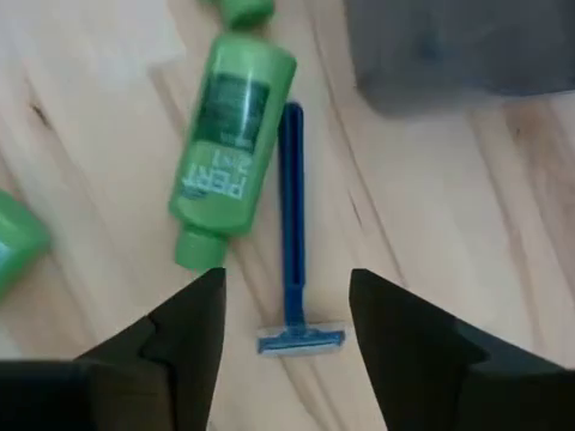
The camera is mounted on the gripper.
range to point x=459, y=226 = 7.8 in
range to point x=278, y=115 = 6.3 in
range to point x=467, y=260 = 7.9 in
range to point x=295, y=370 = 7.4 in
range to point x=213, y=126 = 6.0 in
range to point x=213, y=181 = 6.0 in
